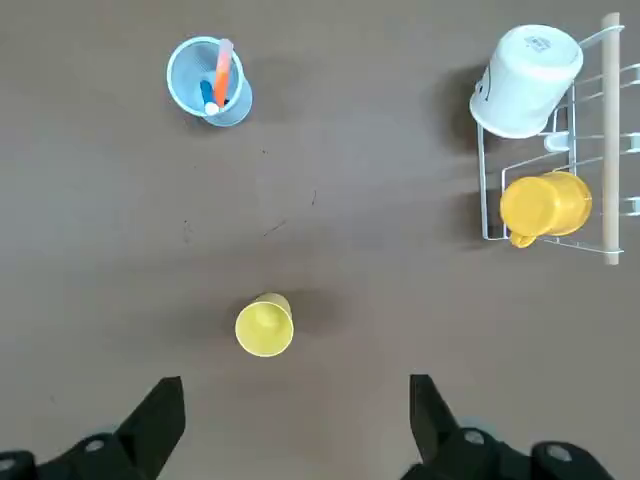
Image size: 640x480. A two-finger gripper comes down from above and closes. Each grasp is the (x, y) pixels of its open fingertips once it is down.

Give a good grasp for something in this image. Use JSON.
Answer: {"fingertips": [[543, 166], [545, 244]]}

